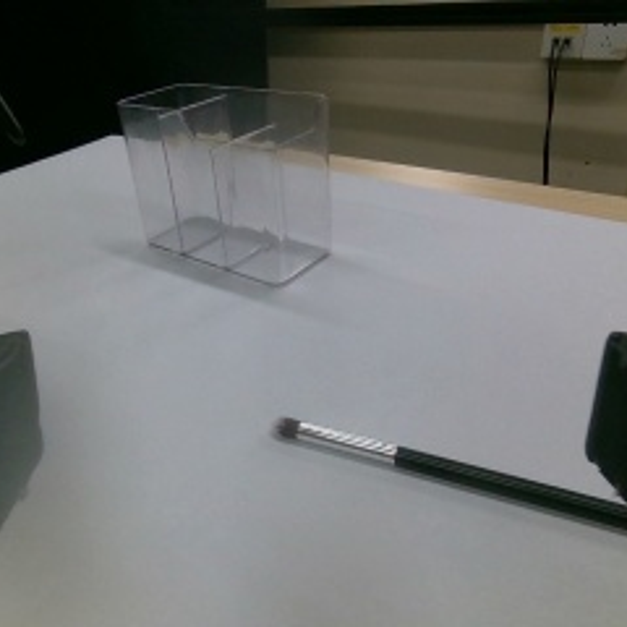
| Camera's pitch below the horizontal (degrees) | 33 deg |
